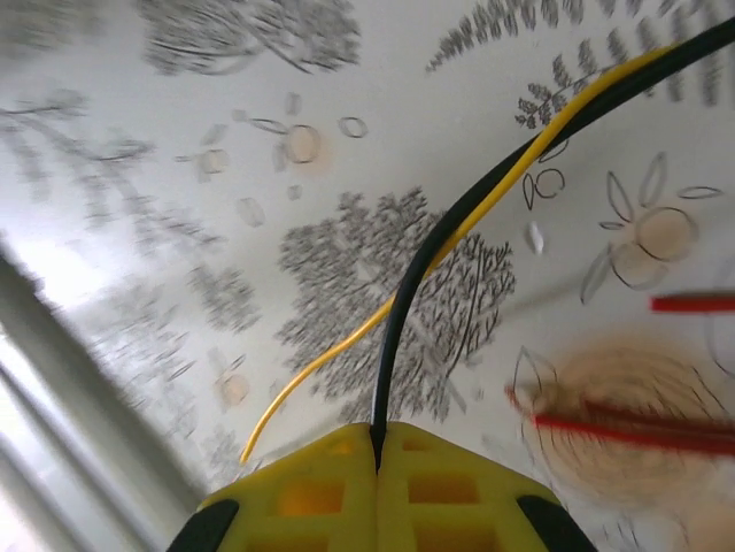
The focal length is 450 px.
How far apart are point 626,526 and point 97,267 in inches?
6.31

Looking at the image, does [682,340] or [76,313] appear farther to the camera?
[76,313]

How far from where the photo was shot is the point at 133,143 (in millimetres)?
125

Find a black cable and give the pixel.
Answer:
(396,332)

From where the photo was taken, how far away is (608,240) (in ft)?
0.302

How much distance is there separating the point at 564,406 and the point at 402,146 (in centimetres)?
7.0

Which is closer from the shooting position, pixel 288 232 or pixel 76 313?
pixel 288 232

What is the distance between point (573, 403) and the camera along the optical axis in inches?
3.97

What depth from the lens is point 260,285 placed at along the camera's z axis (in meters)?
0.121

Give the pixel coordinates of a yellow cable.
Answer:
[345,344]

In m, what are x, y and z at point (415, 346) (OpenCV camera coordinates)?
(0.011, 0.017, 0.110)

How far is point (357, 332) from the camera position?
0.114 meters

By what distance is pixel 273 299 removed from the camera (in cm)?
12.0

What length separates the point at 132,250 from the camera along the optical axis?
0.132 metres

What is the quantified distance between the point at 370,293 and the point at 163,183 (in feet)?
0.217

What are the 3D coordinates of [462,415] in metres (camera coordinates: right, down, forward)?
(0.022, 0.034, 0.110)

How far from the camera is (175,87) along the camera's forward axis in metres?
0.117

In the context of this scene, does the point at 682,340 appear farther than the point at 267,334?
No

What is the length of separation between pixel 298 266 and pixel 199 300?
0.034m
